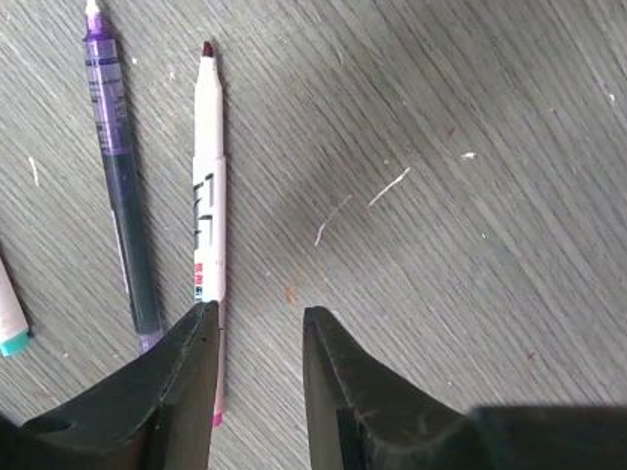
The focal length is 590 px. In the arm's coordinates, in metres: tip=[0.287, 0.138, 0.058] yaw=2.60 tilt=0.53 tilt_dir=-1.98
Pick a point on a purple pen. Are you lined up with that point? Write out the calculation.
Purple pen: at (103, 67)
Going straight down, the gripper lands at: (272, 250)
Offset right in the picture ~ -0.048 m
Offset up in the picture ~ 0.057 m
Picture right, in the arm's axes = (cos(yaw), sin(yaw)) = (cos(2.60), sin(2.60)) = (-0.857, 0.516)
Picture up, in the arm's axes = (-sin(yaw), cos(yaw)) = (-0.516, -0.857)
Move = offset right * picture right + offset up * picture up = -0.048 * (-0.857, 0.516) + 0.057 * (-0.516, -0.857) = (0.012, -0.074) m
Goal = tip + move = (0.287, 0.138) + (0.012, -0.074) = (0.299, 0.064) m
Distance to move = sqrt(0.012**2 + (-0.074)**2) = 0.075 m
Lined up (within 0.02 m)? 0.075 >= 0.02, so no
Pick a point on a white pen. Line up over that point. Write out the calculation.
White pen: at (210, 149)
Going straight down, the gripper lands at: (272, 250)
Offset right in the picture ~ -0.018 m
Offset up in the picture ~ 0.034 m
Picture right, in the arm's axes = (cos(yaw), sin(yaw)) = (cos(2.60), sin(2.60)) = (-0.857, 0.516)
Picture up, in the arm's axes = (-sin(yaw), cos(yaw)) = (-0.516, -0.857)
Move = offset right * picture right + offset up * picture up = -0.018 * (-0.857, 0.516) + 0.034 * (-0.516, -0.857) = (-0.002, -0.038) m
Goal = tip + move = (0.287, 0.138) + (-0.002, -0.038) = (0.285, 0.100) m
Distance to move = sqrt((-0.002)**2 + (-0.038)**2) = 0.038 m
Already lined up (within 0.02 m)? 0.038 >= 0.02, so no
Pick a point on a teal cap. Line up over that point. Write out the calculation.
Teal cap: at (12, 345)
Going straight down, the gripper lands at: (272, 250)
Offset right in the picture ~ -0.092 m
Offset up in the picture ~ -0.038 m
Picture right, in the arm's axes = (cos(yaw), sin(yaw)) = (cos(2.60), sin(2.60)) = (-0.857, 0.516)
Picture up, in the arm's axes = (-sin(yaw), cos(yaw)) = (-0.516, -0.857)
Move = offset right * picture right + offset up * picture up = -0.092 * (-0.857, 0.516) + (-0.038) * (-0.516, -0.857) = (0.098, -0.015) m
Goal = tip + move = (0.287, 0.138) + (0.098, -0.015) = (0.385, 0.123) m
Distance to move = sqrt(0.098**2 + (-0.015)**2) = 0.099 m
Already lined up (within 0.02 m)? 0.099 >= 0.02, so no
